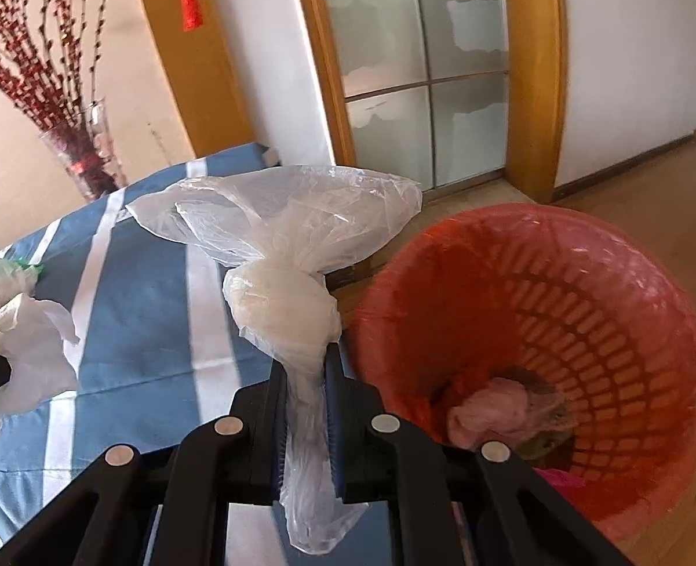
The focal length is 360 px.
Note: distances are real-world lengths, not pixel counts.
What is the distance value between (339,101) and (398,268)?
2.460 feet

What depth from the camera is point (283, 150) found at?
90.6cm

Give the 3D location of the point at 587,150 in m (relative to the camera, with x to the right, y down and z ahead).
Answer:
(1.198, -0.618, 1.377)

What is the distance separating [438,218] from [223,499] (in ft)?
4.992

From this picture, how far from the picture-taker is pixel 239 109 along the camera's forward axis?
77.2 cm

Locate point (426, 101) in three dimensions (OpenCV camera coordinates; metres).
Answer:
(0.328, -0.712, 1.271)

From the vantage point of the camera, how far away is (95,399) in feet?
0.644

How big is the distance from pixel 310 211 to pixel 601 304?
30.8 centimetres

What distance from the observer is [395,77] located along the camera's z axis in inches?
45.78

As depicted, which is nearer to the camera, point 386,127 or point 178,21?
point 178,21

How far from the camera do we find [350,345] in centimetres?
22.8

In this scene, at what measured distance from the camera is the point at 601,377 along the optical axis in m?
0.303

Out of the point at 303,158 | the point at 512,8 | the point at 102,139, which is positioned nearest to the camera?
the point at 102,139

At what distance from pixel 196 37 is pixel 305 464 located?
860 millimetres

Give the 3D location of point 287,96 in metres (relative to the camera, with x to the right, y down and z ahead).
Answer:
(-0.144, -0.474, 0.814)

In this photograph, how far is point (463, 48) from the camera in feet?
3.814

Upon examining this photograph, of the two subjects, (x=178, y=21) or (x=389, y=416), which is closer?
(x=389, y=416)

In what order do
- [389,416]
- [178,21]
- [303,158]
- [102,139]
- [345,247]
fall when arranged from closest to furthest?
[389,416] → [345,247] → [102,139] → [178,21] → [303,158]

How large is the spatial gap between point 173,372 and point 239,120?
2.479 ft

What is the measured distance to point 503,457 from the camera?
0.068 meters

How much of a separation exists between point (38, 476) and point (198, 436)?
215 mm

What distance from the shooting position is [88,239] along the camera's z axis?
1.176 ft

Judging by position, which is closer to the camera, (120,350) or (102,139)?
(120,350)
